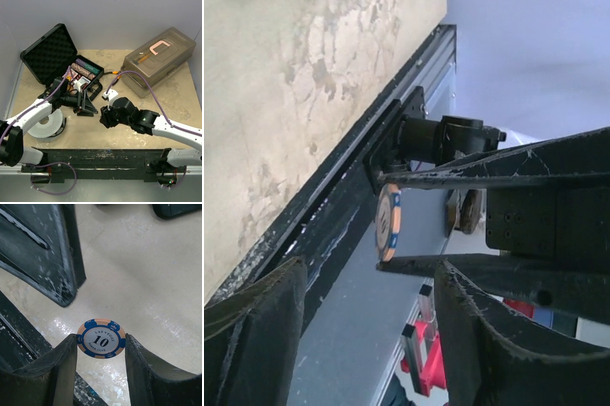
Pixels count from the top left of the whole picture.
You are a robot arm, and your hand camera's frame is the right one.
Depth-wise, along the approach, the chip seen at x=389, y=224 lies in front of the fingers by 2.8 cm.
